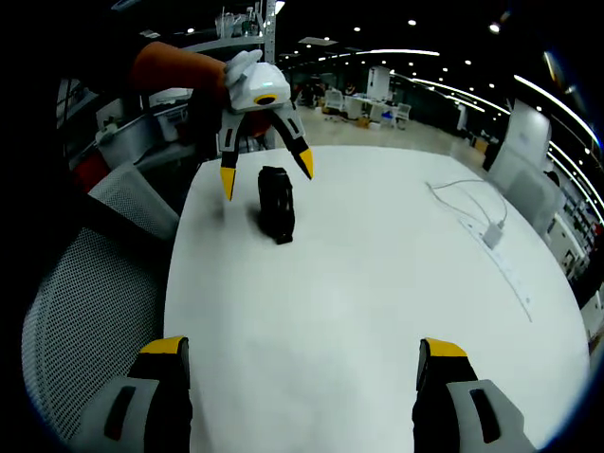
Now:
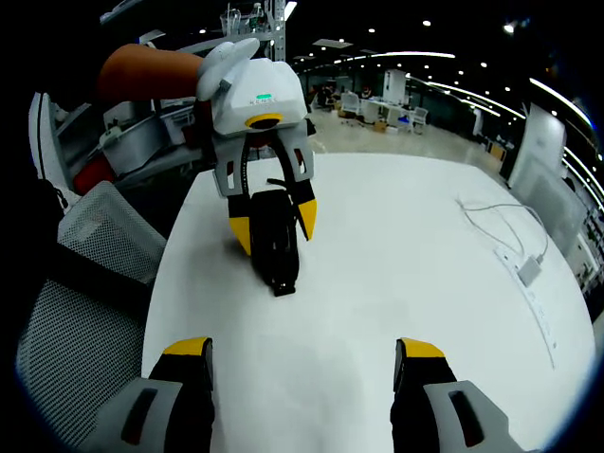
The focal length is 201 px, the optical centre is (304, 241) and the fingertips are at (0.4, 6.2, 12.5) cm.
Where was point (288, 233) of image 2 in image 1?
[287, 195]
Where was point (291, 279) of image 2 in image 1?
[289, 230]
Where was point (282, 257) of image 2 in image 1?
[283, 213]
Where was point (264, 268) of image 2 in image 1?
[267, 224]
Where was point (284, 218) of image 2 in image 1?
[286, 185]
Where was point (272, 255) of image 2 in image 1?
[276, 212]
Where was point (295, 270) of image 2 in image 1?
[292, 225]
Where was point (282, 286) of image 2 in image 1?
[283, 235]
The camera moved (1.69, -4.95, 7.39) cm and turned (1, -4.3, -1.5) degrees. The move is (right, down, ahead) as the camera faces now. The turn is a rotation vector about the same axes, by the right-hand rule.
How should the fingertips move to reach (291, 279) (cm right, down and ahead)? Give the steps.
Match in image 1: (289, 230)
Lens distortion: small
Corrected for the turn = (289, 230) rotated by (-1, 4.3, 1.5) degrees = (304, 233)
Disparity in y = 233 − 279 = -46 px
Pixels from centre = 233 − 241 = -8 px
Depth = (focal length × move down − pixels from centre × move ahead) ÷ disparity = (201 × (-4.95) − (-8) × 7.39) ÷ (-46) = (-994.95 − (-59.12)) ÷ (-46) = -935.83 ÷ (-46) = 20.3 cm
Right of the camera = (x − centre x) × depth ÷ focal length = (291 − 304) × 20.3 ÷ 201 = -1.3 cm
Down from the camera = (y − centre y) × depth ÷ focal length = (279 − 241) × 20.3 ÷ 201 = 3.8 cm
Offset = (right, down, depth) − fingertips = (-1.3, 3.8, 20.3) − (0.4, 6.2, 12.5) = (-1.7, -2.4, 7.8) cm
Between the fingers? no
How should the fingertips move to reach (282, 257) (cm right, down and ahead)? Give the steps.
Match in image 1: (283, 213)
Lens distortion: small
Corrected for the turn = (283, 213) rotated by (-1, 4.3, 1.5) degrees = (299, 216)
Disparity in y = 216 − 257 = -41 px
Pixels from centre = 216 − 241 = -25 px
Depth = (focal length × move down − pixels from centre × move ahead) ÷ disparity = (201 × (-4.95) − (-25) × 7.39) ÷ (-41) = (-994.95 − (-184.75)) ÷ (-41) = -810.2 ÷ (-41) = 19.8 cm
Right of the camera = (x − centre x) × depth ÷ focal length = (282 − 304) × 19.8 ÷ 201 = -2.2 cm
Down from the camera = (y − centre y) × depth ÷ focal length = (257 − 241) × 19.8 ÷ 201 = 1.6 cm
Offset = (right, down, depth) − fingertips = (-2.2, 1.6, 19.8) − (0.4, 6.2, 12.5) = (-2.6, -4.6, 7.3) cm
Between the fingers? no
